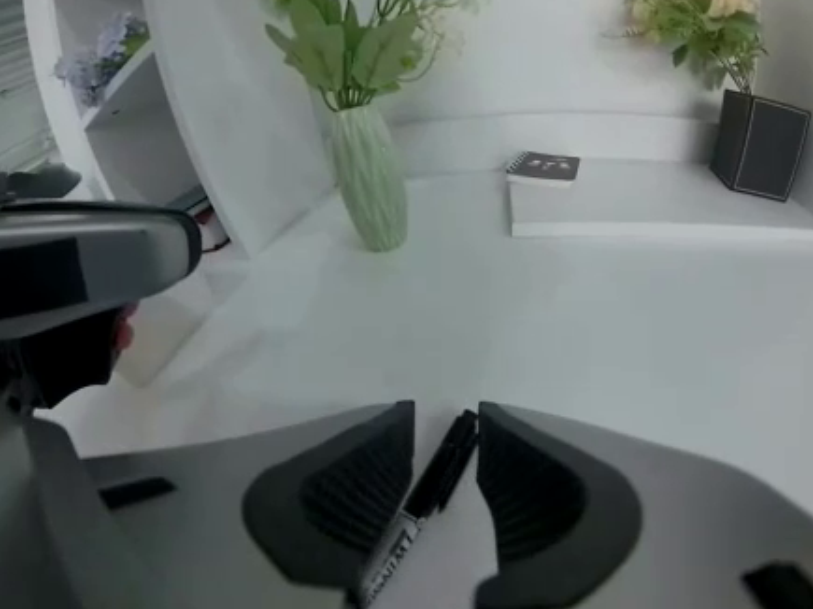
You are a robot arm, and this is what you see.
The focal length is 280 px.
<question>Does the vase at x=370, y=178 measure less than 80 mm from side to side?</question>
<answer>Yep.</answer>
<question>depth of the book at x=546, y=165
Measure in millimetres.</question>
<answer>337 mm.</answer>
